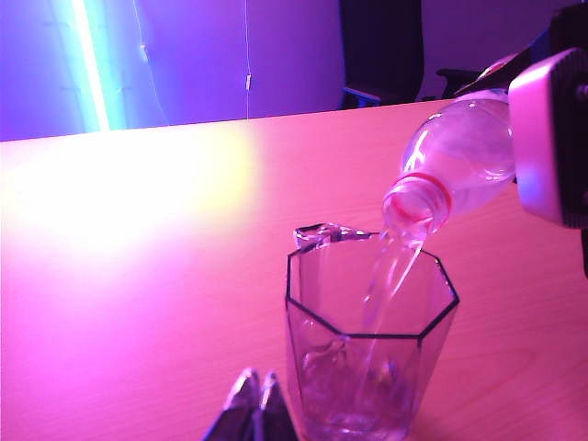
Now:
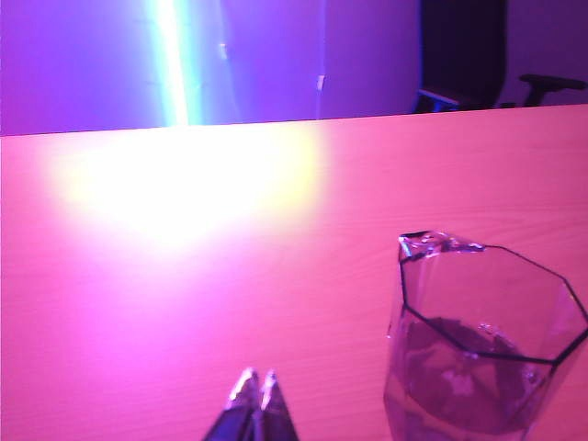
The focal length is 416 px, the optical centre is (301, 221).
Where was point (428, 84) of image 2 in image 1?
[352, 81]
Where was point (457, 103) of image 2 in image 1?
[379, 99]
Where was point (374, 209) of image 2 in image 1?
[291, 205]
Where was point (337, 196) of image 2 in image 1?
[255, 195]
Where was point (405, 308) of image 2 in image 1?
[288, 299]
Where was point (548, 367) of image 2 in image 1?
[414, 341]
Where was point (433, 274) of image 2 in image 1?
[325, 264]
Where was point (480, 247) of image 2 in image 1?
[366, 235]
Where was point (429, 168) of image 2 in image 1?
[345, 163]
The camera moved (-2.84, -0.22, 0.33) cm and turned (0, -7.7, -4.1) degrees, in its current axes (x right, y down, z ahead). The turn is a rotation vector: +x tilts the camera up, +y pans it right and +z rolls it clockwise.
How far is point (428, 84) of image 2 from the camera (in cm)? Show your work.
Match in image 1: (352, 81)
Lens distortion: small
Corrected for the turn = (352, 81) rotated by (0, 7.7, 4.1) degrees = (420, 83)
Parallax in x = 420 - 428 = -8 px, too small to triangulate
Depth ≈ 156.4 cm
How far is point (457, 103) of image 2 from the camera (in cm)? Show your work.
Match in image 1: (379, 99)
Lens distortion: small
Corrected for the turn = (379, 99) rotated by (0, 7.7, 4.1) degrees = (448, 103)
Parallax in x = 448 - 457 = -9 px, too small to triangulate
Depth ≈ 133.7 cm
